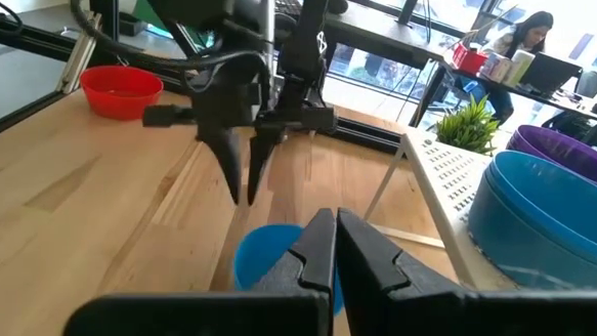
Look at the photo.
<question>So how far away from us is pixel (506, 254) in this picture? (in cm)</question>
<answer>Roughly 23.0 cm.</answer>
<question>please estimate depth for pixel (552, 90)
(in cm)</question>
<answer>Roughly 237.4 cm.</answer>
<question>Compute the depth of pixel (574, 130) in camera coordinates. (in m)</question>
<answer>Roughly 2.785 m.</answer>
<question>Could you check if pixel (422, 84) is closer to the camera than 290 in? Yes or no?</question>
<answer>Yes.</answer>
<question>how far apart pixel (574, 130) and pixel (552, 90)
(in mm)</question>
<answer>Roughly 709 mm.</answer>
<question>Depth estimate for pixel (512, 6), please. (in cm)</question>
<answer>Roughly 308.1 cm.</answer>
